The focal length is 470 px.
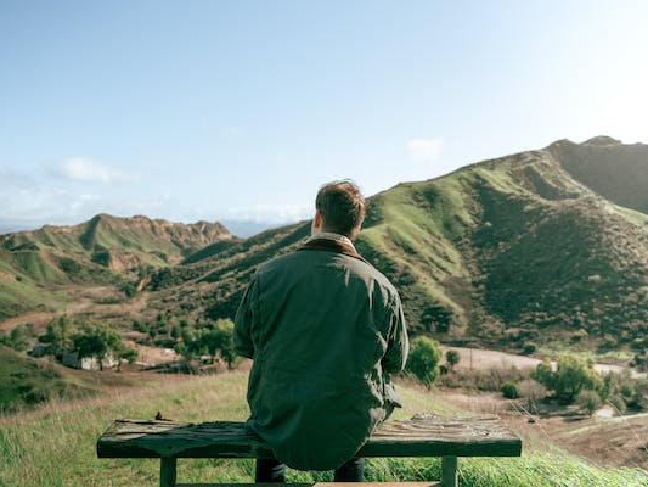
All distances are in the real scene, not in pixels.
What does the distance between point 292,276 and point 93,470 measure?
4.91 m

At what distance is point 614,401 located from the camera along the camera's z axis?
31.6 meters

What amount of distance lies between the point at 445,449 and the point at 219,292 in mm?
72543

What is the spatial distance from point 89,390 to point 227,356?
1914cm

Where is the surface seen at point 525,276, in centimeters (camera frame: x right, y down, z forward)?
(2618, 435, 6133)

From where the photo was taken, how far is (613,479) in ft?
11.8

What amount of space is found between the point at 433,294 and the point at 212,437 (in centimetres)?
5621

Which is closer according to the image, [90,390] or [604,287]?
[90,390]

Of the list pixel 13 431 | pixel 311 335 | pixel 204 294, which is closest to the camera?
pixel 311 335

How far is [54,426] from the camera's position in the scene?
7008 millimetres

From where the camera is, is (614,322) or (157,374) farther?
(614,322)

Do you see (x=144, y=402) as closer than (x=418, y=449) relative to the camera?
No

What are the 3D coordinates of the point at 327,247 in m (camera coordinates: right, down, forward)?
(0.02, 0.02, 2.53)

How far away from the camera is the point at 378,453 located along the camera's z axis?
262 cm

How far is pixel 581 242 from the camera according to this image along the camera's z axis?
2447 inches

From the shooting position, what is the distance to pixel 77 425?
285 inches

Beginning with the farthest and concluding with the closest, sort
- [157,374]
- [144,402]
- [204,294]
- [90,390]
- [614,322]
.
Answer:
1. [204,294]
2. [614,322]
3. [157,374]
4. [90,390]
5. [144,402]

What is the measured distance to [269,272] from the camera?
97.4 inches

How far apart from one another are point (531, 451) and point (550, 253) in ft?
213

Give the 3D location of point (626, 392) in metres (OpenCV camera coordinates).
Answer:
(21.53, 10.60, 33.67)

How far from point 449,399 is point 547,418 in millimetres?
18376

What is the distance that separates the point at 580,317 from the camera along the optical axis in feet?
165

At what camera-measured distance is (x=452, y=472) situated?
9.22 ft
